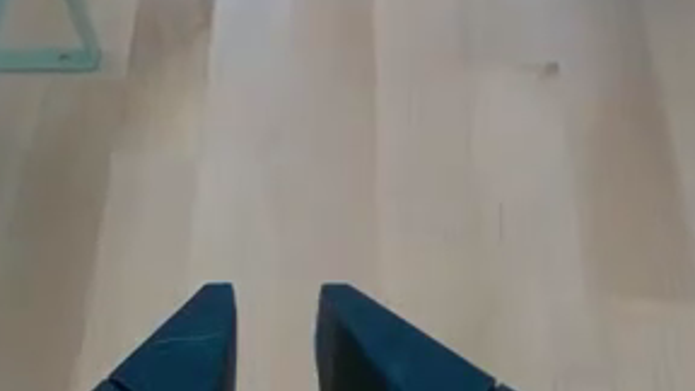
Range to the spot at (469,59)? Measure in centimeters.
44.2 centimeters.

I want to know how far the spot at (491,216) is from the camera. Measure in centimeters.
Maybe 39.8 centimeters.

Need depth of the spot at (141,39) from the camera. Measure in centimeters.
44.8 centimeters from the camera.

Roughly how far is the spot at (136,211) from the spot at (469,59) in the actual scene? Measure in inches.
They're about 7.8 inches apart.

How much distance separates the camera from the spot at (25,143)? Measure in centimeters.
41.5 centimeters, roughly.

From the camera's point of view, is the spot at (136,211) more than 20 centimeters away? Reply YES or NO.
YES.

